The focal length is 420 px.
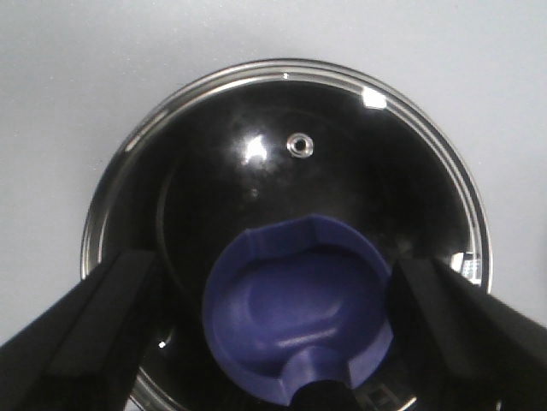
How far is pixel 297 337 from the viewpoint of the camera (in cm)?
13.2

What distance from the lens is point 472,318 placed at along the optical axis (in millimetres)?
83

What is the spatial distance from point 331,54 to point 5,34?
0.20 m

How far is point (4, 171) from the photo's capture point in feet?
0.85

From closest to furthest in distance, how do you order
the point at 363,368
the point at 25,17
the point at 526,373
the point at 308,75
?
the point at 526,373
the point at 363,368
the point at 308,75
the point at 25,17

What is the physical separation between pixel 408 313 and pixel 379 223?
0.17m

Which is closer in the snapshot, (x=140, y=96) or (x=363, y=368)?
(x=363, y=368)

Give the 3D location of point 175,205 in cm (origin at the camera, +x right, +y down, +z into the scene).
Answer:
(-6.1, 1.2, 25.9)

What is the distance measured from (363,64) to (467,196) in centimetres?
11.9

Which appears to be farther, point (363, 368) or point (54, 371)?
point (363, 368)

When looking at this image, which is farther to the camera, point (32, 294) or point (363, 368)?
point (32, 294)

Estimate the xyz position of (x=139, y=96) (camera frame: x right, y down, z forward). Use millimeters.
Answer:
(-82, -55, 256)

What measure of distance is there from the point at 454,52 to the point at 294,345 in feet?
0.71

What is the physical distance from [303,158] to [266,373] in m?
0.15

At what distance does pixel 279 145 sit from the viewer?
0.851ft

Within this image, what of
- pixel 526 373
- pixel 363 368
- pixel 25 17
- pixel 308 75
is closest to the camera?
pixel 526 373

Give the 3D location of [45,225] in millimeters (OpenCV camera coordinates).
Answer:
(-142, 24, 263)

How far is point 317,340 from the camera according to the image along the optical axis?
5.21 inches

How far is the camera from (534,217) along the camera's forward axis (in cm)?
27.8

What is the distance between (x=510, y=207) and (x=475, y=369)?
0.776ft

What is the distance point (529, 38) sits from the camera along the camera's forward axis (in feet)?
0.88

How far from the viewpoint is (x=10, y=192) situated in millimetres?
260

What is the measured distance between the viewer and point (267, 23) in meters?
0.26
